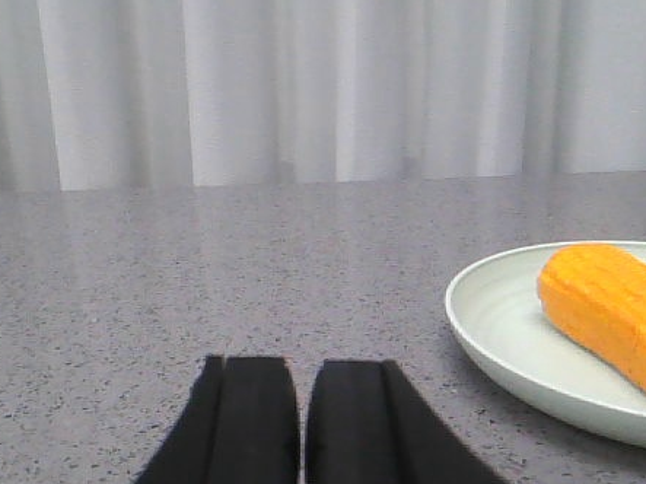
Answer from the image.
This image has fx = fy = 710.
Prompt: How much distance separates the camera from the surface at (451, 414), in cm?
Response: The distance from the camera to the surface at (451, 414) comes out to 30.5 cm.

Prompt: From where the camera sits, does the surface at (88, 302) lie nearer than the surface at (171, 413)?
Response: no

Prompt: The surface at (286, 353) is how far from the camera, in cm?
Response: The distance from the camera to the surface at (286, 353) is 36.6 cm.

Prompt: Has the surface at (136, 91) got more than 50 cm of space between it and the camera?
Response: yes

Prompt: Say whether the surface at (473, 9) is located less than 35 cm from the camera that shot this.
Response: no

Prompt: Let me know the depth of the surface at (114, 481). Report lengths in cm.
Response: The z-distance from the camera to the surface at (114, 481) is 27.0 cm.

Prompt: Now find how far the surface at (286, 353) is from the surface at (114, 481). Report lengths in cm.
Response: The distance separating the surface at (114, 481) and the surface at (286, 353) is roughly 11.8 cm.

